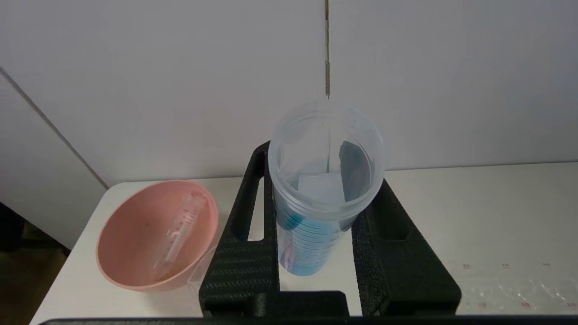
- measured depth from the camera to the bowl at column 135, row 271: 375 millimetres
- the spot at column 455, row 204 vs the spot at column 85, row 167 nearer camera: The spot at column 455, row 204
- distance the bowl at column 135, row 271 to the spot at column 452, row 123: 467 millimetres
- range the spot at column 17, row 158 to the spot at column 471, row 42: 719 millimetres
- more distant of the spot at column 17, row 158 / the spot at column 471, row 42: The spot at column 17, row 158
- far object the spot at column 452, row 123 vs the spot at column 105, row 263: The spot at column 452, row 123
